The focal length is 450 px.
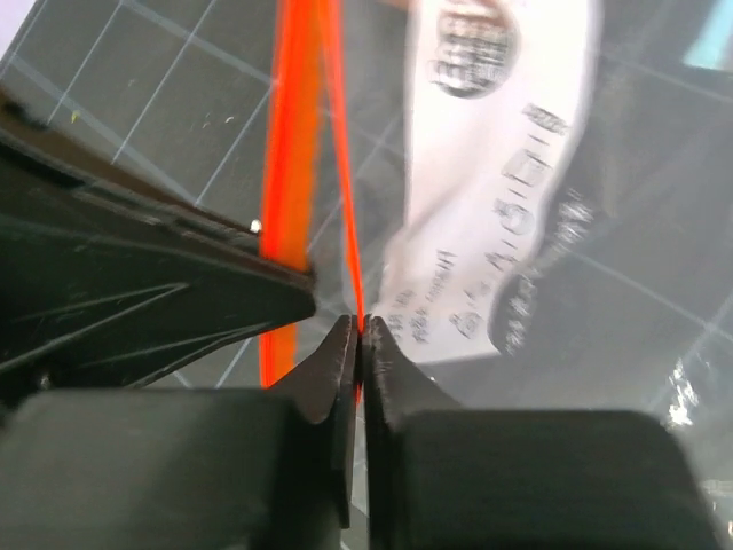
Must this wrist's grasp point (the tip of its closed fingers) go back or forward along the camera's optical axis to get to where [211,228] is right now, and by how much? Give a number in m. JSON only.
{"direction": "back", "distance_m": 0.031}

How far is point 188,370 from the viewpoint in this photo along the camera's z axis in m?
0.321

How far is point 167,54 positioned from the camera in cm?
38.1

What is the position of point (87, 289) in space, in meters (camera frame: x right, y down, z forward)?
(-0.066, 0.004, 0.105)

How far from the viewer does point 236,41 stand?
1.169 feet

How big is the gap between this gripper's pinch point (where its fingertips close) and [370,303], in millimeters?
134

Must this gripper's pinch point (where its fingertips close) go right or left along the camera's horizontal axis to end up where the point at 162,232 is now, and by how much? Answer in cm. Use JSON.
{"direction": "left", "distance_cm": 4.6}

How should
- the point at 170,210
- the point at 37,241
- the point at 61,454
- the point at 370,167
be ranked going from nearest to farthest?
the point at 61,454 < the point at 37,241 < the point at 170,210 < the point at 370,167

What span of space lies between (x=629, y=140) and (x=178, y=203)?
0.784 ft

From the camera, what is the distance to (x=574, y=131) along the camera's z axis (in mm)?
255

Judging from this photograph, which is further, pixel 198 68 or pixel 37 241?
pixel 198 68

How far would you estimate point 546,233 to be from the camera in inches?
9.95

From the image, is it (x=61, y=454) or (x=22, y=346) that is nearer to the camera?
(x=61, y=454)

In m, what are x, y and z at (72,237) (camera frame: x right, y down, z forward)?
(-0.062, -0.008, 0.093)

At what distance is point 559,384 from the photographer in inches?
9.38

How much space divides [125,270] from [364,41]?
27.1cm

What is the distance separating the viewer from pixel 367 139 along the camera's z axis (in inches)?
11.86

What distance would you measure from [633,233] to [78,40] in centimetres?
50.2

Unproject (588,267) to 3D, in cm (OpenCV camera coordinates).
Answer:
(11.9, -0.4, 24.2)

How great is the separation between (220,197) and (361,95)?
0.419 ft

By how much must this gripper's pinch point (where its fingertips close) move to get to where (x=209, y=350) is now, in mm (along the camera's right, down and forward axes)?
(-43, 4, -21)

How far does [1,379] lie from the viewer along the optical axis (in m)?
0.105

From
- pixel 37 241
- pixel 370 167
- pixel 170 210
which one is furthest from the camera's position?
pixel 370 167

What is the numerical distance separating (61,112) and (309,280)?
0.422 metres

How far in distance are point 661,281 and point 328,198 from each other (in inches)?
7.92

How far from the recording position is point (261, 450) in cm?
3.2

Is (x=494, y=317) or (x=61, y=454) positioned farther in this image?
(x=494, y=317)
